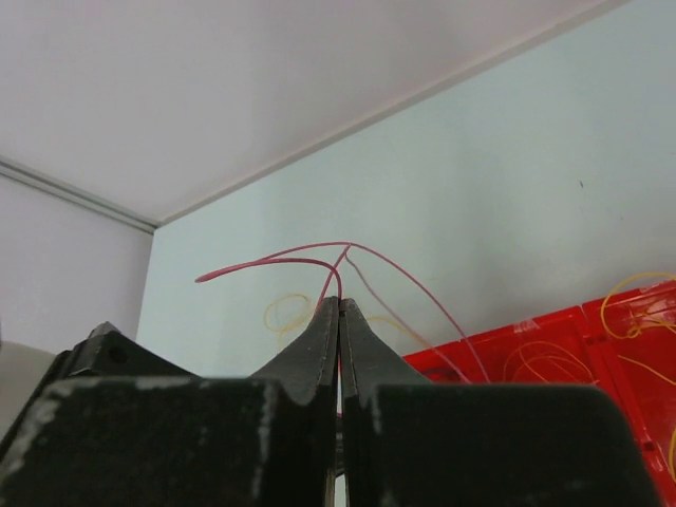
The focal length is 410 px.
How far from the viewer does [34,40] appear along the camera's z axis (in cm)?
59.0

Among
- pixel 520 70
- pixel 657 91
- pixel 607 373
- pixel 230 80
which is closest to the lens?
pixel 607 373

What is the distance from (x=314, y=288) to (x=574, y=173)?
407mm

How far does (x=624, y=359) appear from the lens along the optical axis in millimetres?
411

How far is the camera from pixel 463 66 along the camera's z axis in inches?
25.22

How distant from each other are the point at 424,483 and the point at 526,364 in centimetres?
45.8

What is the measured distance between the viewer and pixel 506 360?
0.433 m

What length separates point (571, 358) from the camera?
413 mm

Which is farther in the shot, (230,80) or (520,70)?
(230,80)

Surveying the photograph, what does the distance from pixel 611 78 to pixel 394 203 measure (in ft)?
1.054

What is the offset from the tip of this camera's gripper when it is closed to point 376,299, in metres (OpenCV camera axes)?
(0.050, 0.046, 0.456)

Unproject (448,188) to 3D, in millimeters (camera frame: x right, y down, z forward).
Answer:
(153, -98, 597)

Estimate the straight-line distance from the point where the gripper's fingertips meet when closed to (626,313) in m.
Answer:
0.354

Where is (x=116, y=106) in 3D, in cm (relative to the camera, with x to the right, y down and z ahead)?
(-39.0, -25.9, 70.5)

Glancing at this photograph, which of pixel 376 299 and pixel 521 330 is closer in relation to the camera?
pixel 521 330

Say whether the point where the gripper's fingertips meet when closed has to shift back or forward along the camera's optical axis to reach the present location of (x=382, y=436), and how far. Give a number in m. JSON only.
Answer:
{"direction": "back", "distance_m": 0.116}

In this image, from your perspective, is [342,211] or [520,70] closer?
[520,70]

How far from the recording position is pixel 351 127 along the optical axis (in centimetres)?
75.1

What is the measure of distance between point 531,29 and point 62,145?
0.848 meters

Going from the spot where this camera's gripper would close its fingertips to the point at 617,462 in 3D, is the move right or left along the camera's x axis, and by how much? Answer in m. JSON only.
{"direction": "right", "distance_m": 0.021}

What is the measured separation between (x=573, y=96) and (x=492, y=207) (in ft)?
0.579

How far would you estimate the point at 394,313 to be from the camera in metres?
0.583

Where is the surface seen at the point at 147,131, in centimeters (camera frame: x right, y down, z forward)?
(-36.4, -23.2, 76.3)

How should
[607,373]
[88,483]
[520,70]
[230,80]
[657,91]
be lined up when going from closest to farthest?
[88,483], [607,373], [657,91], [520,70], [230,80]

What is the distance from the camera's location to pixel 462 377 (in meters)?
0.432

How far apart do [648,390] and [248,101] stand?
67.6 centimetres

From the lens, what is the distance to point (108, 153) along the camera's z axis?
817 mm
